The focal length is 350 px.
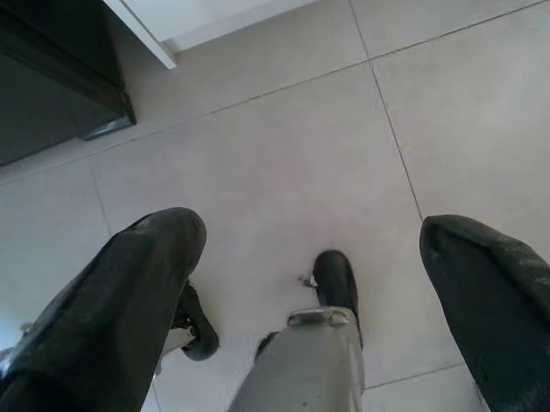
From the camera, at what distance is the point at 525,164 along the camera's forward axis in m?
0.624

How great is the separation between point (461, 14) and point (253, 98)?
1.353ft

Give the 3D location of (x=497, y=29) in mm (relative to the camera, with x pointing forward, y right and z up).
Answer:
(636, 406, 316)

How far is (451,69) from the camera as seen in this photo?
25.04 inches

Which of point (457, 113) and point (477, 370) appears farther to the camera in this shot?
point (457, 113)

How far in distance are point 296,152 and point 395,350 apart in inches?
15.80

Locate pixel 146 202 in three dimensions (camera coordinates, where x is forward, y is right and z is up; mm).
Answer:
(676, -250, -2)

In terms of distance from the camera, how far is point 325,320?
0.373 meters

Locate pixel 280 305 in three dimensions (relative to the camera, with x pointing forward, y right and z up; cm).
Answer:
(64.6, 1.0, -19.3)

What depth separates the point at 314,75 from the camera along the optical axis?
651 mm

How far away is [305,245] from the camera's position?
0.646 m

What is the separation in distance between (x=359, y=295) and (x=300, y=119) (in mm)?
344

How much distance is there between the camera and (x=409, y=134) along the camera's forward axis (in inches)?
24.92

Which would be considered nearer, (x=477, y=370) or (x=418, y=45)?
(x=477, y=370)

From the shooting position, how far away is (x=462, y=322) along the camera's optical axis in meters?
0.081

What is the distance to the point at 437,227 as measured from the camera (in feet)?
0.301

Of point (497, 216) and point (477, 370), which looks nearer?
point (477, 370)

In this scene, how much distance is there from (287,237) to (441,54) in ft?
1.446

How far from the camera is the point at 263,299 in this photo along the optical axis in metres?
0.648

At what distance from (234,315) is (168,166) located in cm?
30.9

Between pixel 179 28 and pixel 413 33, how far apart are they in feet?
1.384
